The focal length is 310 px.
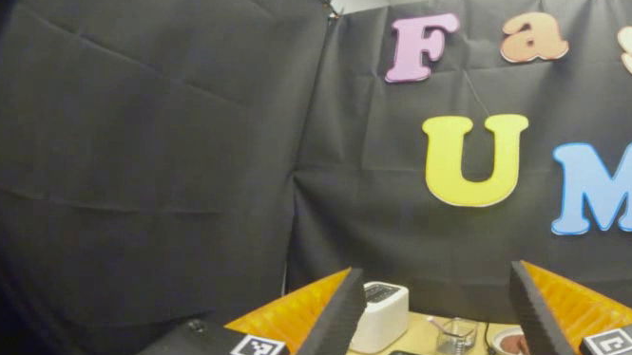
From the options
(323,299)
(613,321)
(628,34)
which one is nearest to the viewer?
(613,321)

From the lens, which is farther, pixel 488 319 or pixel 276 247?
pixel 276 247

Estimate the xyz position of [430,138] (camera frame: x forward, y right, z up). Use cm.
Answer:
(99.5, 39.9, 15.5)

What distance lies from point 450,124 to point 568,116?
1.381ft

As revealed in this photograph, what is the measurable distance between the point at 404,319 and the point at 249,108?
3.011 ft

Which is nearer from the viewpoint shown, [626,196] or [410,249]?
[626,196]

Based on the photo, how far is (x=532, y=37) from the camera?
792 mm

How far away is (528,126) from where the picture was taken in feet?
2.565

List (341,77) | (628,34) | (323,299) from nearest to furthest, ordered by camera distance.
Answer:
1. (323,299)
2. (628,34)
3. (341,77)

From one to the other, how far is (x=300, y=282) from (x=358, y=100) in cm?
90.6

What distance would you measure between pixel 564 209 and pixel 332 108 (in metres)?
1.000

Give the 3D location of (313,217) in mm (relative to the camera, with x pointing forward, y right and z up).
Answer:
(1225, -18, -183)

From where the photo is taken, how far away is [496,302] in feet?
2.520

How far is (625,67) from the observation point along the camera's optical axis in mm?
552

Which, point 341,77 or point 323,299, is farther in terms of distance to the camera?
point 341,77

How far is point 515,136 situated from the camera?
0.806 m

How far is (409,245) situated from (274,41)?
3.334 feet

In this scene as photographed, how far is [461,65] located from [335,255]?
3.161ft

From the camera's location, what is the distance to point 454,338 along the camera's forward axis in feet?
1.998

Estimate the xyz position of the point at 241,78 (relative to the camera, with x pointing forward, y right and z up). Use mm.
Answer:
(1010, -284, 374)

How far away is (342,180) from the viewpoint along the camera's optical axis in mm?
1186

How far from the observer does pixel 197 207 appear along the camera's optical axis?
0.883 metres

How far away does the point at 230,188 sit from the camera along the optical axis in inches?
38.94
